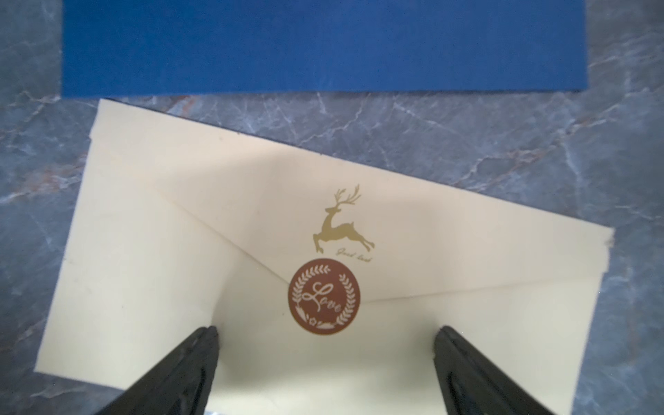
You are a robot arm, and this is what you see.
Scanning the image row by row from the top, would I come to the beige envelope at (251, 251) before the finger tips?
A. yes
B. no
A.
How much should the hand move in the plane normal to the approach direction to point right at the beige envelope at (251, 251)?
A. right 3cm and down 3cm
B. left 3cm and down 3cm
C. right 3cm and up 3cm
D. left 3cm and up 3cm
D.
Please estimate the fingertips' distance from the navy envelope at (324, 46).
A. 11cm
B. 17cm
A.
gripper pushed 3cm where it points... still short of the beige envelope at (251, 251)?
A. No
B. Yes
A.
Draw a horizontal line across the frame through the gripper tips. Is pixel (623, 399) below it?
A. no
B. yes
B.
